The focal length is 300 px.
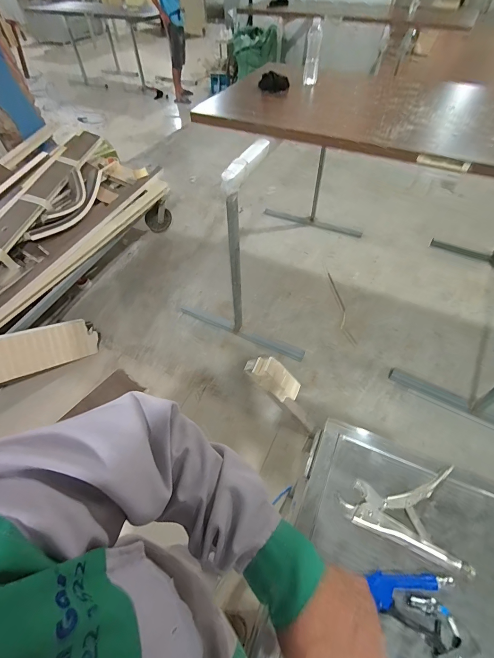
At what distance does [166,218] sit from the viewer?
220.8 cm

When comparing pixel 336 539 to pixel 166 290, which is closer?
pixel 336 539

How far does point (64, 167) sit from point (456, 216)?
8.504ft

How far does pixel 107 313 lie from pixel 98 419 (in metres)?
1.78

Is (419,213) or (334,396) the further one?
(419,213)

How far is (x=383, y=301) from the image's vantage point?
1.88 meters

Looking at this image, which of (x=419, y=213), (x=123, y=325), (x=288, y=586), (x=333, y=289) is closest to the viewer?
(x=288, y=586)

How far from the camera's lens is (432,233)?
2.24m

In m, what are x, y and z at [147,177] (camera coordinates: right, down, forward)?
(-0.655, -0.995, 1.985)

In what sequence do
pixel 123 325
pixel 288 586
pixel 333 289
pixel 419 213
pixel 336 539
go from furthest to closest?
pixel 419 213
pixel 333 289
pixel 123 325
pixel 336 539
pixel 288 586

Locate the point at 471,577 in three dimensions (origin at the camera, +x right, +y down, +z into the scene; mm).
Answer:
(358, 397, 483)

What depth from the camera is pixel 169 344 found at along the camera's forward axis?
1737 millimetres

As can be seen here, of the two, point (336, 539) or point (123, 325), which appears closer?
point (336, 539)

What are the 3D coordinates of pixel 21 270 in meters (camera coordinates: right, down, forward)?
(-1.171, -0.305, 1.572)

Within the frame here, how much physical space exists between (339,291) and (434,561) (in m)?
1.61

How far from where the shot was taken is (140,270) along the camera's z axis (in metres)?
1.98

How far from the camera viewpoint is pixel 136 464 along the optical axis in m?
0.26

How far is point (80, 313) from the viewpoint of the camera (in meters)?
1.91

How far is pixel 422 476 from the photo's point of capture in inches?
22.76

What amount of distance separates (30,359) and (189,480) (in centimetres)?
153.4

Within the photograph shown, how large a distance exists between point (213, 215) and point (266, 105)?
1084mm

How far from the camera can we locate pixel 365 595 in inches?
10.94

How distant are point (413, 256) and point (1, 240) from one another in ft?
8.00
